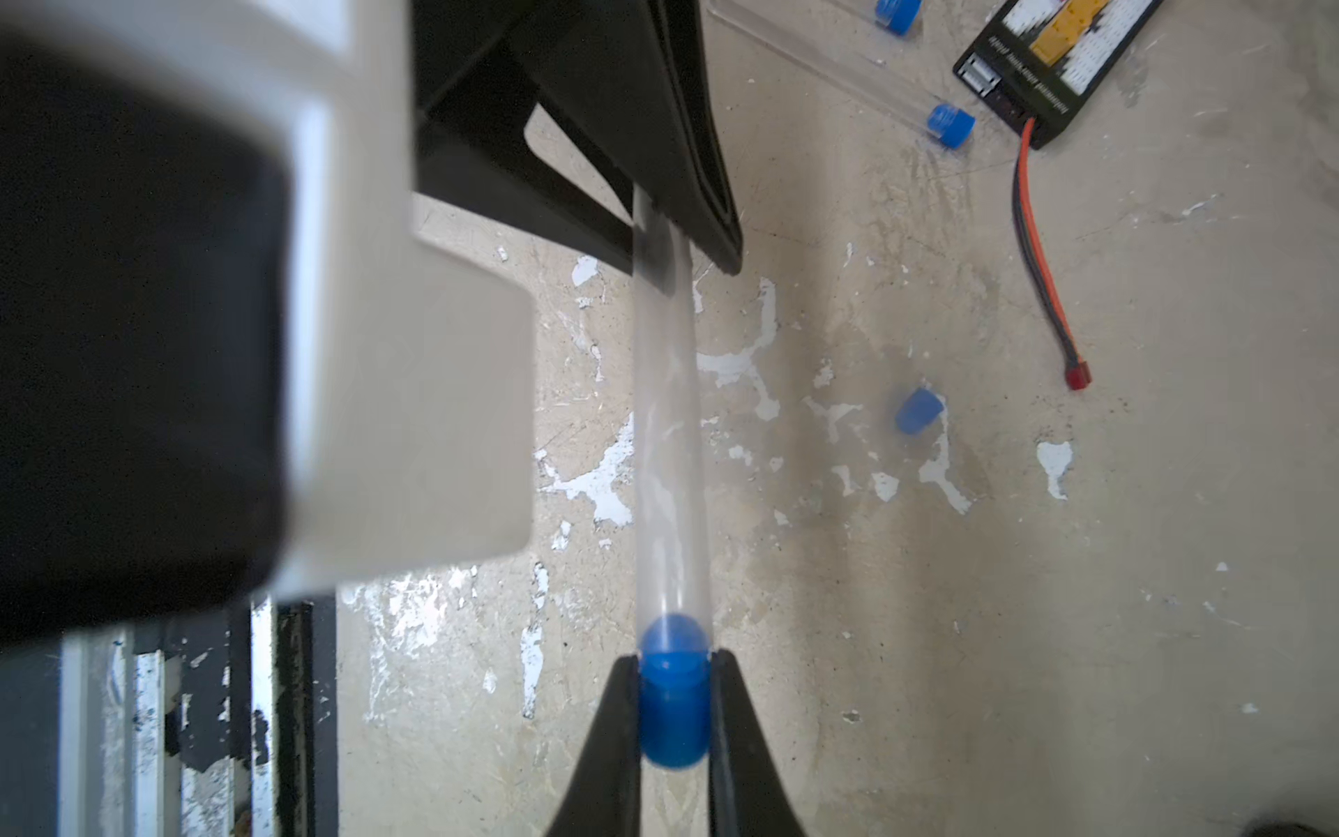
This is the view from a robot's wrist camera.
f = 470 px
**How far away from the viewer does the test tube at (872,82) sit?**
0.266 metres

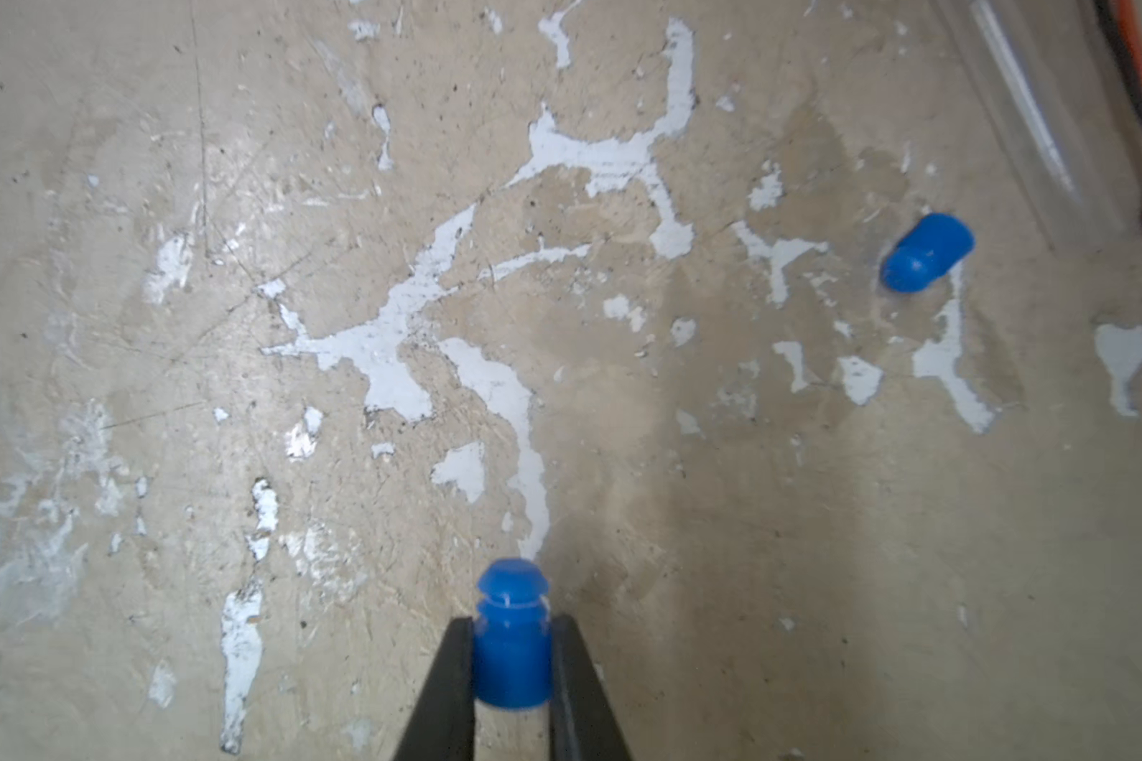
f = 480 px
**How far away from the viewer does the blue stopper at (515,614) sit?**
0.085 metres

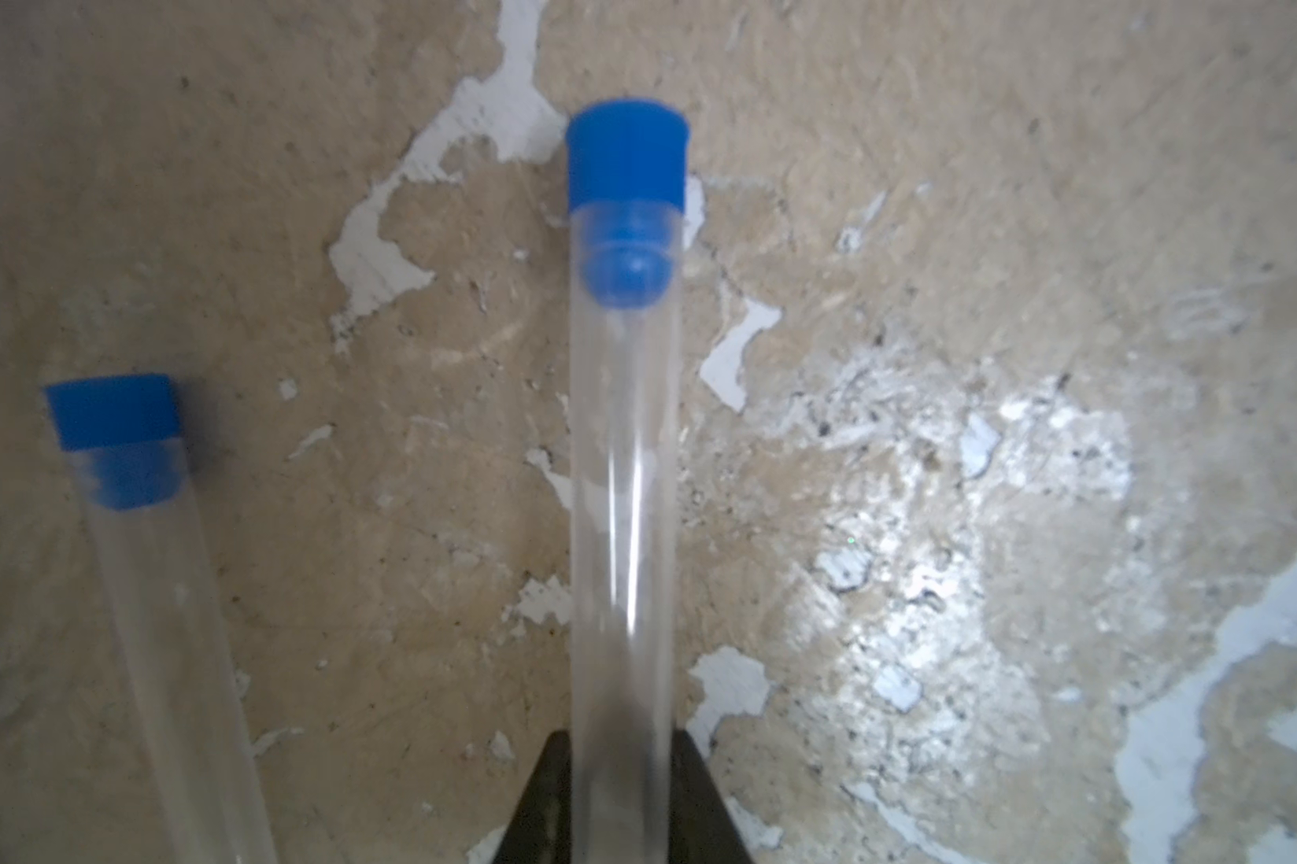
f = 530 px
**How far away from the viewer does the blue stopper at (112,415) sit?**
0.086 metres

